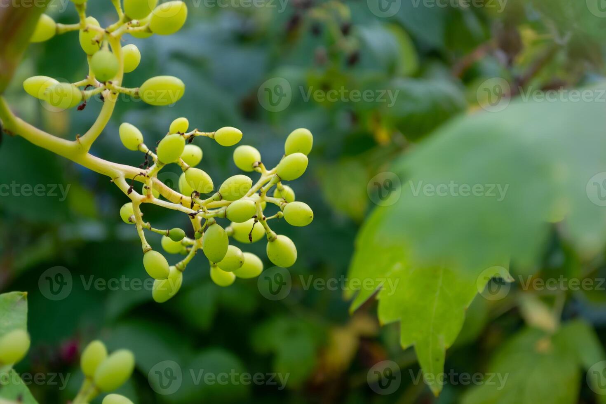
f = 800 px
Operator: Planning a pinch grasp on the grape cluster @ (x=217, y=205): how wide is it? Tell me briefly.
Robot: Close to 6.0 cm.
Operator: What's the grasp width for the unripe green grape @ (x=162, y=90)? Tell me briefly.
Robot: Approximately 0.9 cm.
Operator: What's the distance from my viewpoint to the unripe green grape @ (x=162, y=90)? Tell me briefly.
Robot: Somewhere near 25.7 cm.
